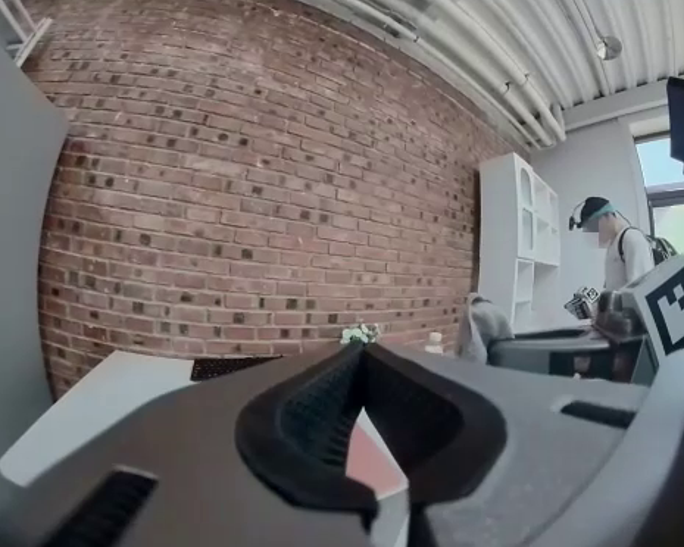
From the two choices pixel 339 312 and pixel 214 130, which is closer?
pixel 214 130

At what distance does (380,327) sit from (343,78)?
1.25m

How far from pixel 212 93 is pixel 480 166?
63.39 inches

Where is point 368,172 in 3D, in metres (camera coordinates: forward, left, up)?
(0.950, -0.119, 0.467)

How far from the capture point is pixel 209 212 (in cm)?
70.4

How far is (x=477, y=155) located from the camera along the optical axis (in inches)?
52.21

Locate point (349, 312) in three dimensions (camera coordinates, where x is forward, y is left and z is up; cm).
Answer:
(97.9, -3.1, -17.2)

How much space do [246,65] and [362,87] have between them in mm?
577

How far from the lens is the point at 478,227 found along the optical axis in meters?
1.36

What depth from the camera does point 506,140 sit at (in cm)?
156.6

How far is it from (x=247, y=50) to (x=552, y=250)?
2471 mm

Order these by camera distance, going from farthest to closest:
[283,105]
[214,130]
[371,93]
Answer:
1. [371,93]
2. [283,105]
3. [214,130]

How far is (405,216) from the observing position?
3.495 feet

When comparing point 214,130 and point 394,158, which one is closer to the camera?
point 214,130

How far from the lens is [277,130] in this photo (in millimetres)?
757

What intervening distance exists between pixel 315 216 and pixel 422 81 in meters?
1.21

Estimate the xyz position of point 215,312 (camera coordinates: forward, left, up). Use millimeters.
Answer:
(750, 449, -148)

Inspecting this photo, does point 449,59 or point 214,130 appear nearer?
point 214,130

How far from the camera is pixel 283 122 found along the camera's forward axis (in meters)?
0.76

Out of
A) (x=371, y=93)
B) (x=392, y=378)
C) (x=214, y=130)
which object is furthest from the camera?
(x=371, y=93)

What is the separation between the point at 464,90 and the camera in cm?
122.3

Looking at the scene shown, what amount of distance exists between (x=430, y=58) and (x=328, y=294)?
64.88 inches

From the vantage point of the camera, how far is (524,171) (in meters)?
1.09
